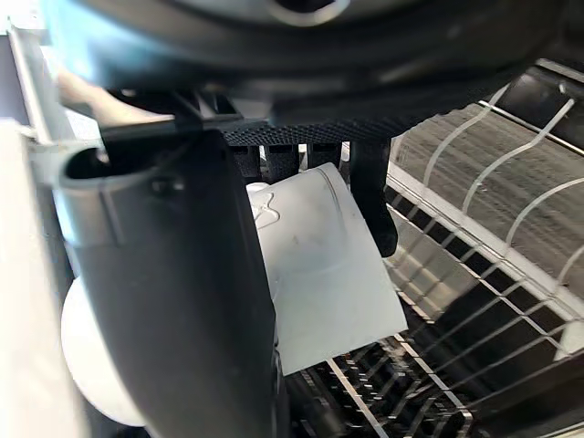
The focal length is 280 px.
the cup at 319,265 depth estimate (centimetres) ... 9.1
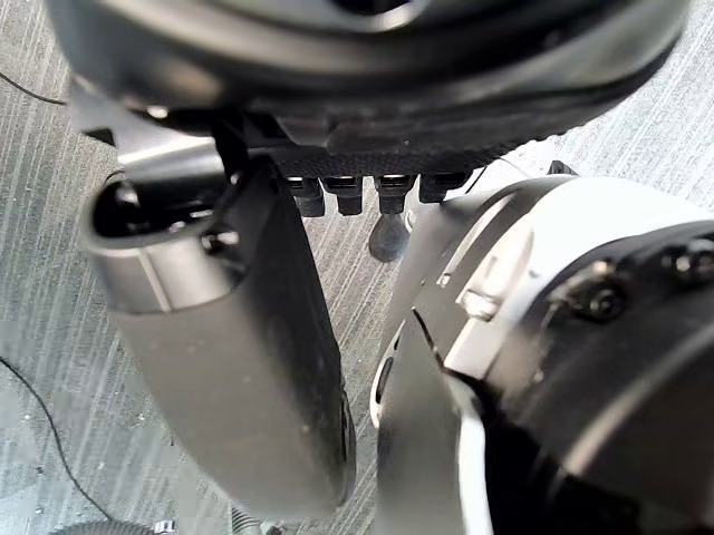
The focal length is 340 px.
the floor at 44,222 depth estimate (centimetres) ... 65.3
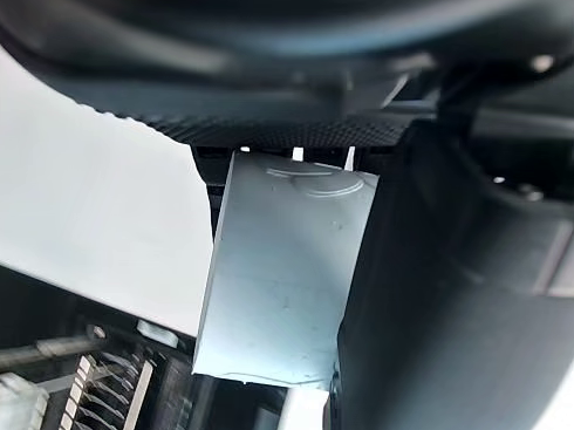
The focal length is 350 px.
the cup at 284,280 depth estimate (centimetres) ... 9.3
